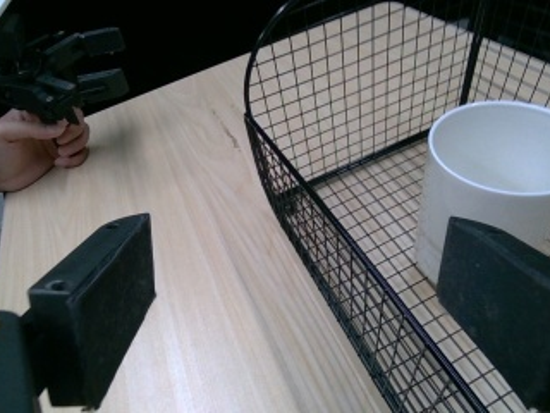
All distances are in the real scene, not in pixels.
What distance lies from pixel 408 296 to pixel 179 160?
270 millimetres

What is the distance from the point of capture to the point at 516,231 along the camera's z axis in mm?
184

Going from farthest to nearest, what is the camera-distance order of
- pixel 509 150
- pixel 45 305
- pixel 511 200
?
pixel 509 150 > pixel 511 200 > pixel 45 305

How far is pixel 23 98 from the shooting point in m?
0.332

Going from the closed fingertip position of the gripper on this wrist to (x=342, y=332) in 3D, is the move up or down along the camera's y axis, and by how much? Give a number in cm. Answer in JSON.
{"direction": "down", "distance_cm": 7.8}

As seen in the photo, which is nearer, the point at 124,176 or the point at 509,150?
the point at 509,150

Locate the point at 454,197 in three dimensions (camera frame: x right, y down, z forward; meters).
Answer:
(0.088, -0.005, 0.186)

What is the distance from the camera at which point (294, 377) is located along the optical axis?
0.782 ft

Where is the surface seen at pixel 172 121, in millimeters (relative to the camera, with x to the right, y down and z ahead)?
(-129, -107, 464)

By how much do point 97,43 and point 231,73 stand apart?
0.596 ft

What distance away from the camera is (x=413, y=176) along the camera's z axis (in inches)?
13.25

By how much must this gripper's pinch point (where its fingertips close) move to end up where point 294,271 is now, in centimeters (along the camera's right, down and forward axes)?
(1.1, 4.4, 17.9)

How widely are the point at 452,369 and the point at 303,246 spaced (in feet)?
0.558

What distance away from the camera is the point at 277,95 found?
46.6 cm

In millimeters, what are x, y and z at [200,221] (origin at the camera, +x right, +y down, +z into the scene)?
(-69, 13, 342)

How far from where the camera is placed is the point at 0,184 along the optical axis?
1.315 feet

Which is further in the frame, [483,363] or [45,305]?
[483,363]

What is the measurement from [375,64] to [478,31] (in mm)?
175

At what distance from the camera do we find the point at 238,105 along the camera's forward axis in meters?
0.465

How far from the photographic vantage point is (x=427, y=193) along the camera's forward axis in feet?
0.691

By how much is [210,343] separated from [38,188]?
0.981ft

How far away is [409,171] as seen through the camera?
34.2cm

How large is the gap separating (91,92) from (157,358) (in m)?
0.243

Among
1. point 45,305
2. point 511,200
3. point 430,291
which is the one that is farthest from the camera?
point 430,291

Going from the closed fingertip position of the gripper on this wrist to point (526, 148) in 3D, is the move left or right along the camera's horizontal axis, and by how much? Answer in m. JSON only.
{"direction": "right", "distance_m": 0.140}

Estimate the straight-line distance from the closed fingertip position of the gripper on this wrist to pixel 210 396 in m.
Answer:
0.177

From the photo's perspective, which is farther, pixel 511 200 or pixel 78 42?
pixel 78 42
